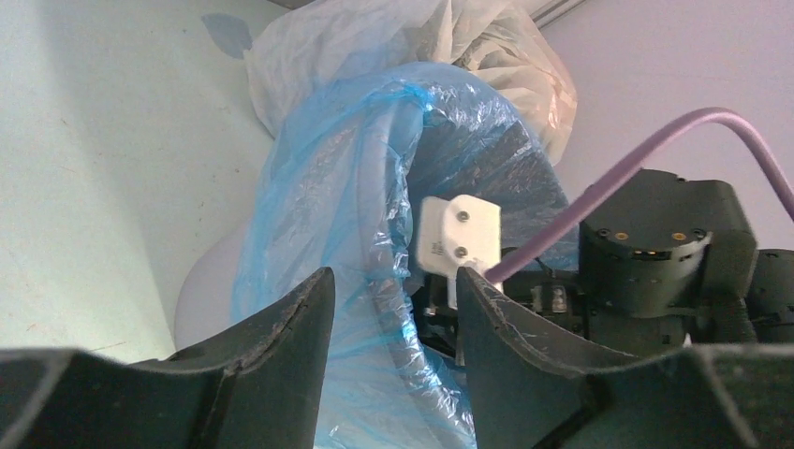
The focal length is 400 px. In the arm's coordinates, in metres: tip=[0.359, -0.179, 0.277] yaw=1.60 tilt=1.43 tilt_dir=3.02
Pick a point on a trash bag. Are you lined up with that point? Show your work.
Trash bag: pixel (404, 135)
Going straight down, the gripper lands at: (378, 279)
Gap right in the image ≈ -0.001 m
Gap up in the image ≈ 0.060 m
Image right, in the arm's axes = (cos(yaw), sin(yaw)) = (cos(1.60), sin(1.60)) = (-0.029, 1.000)
Image up, in the arm's axes = (-sin(yaw), cos(yaw)) = (-1.000, -0.029)
Move = gap right × image right + gap up × image up = -0.001 × (-0.029, 1.000) + 0.060 × (-1.000, -0.029) = (-0.060, -0.003) m
Goal = tip + move = (0.359, -0.179) + (-0.060, -0.003) = (0.299, -0.182) m
Distance to move = √((-0.060)² + (-0.003)²) = 0.060 m
Lined up (within 0.02 m)? 0.060 ≥ 0.02, so no
